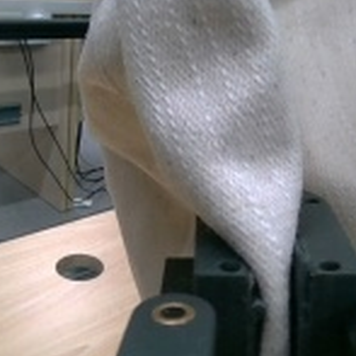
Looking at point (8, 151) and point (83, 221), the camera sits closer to point (83, 221).
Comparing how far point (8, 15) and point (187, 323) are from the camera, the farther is point (8, 15).
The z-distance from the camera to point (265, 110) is 4 inches.
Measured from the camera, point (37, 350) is 17 inches away.
